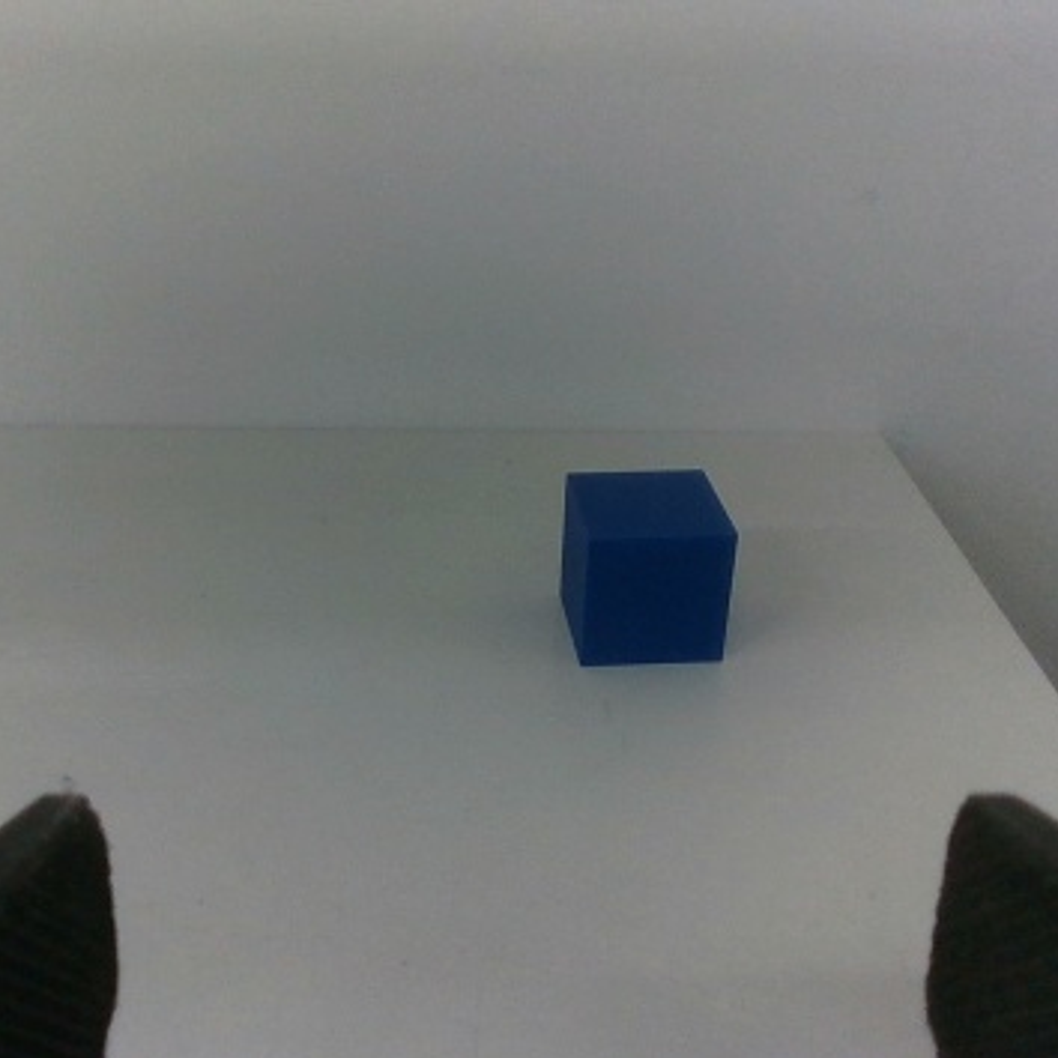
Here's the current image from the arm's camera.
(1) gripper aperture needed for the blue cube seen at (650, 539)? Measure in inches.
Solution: 2.3 in
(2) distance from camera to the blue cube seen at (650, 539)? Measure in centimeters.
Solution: 44.8 cm
